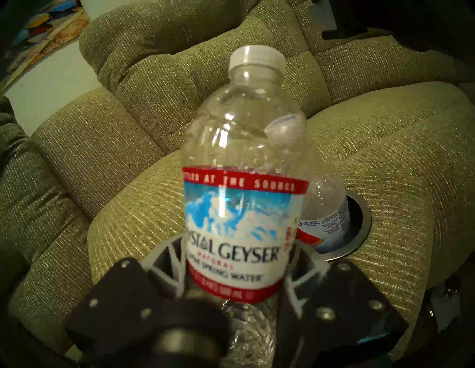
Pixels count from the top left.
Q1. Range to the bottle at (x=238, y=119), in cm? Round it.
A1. 8 cm

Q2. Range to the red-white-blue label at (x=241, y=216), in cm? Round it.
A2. 7 cm

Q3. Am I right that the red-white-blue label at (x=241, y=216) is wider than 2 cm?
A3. yes

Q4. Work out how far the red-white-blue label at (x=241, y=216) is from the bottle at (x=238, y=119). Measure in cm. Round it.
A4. 5 cm

